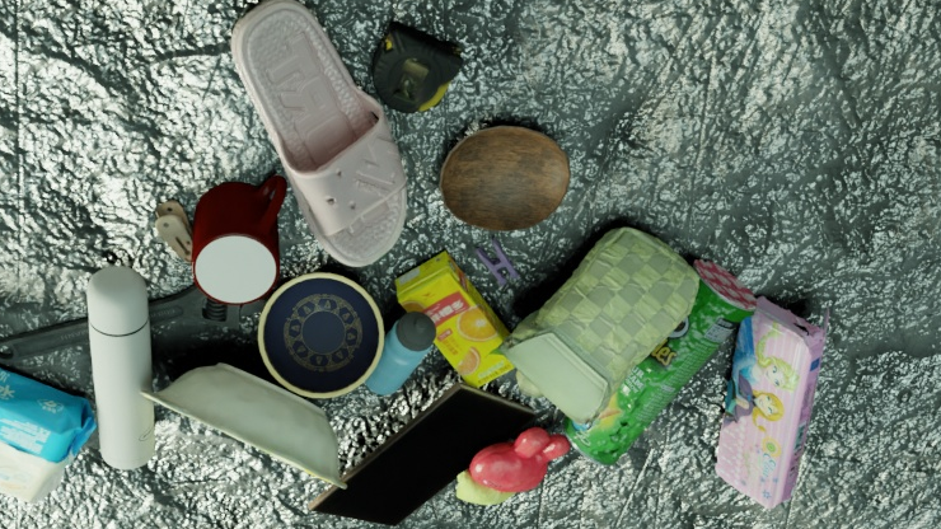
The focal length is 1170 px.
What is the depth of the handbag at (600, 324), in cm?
107.8
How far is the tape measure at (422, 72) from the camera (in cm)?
93.9
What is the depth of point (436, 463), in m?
1.180
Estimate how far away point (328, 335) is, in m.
1.038
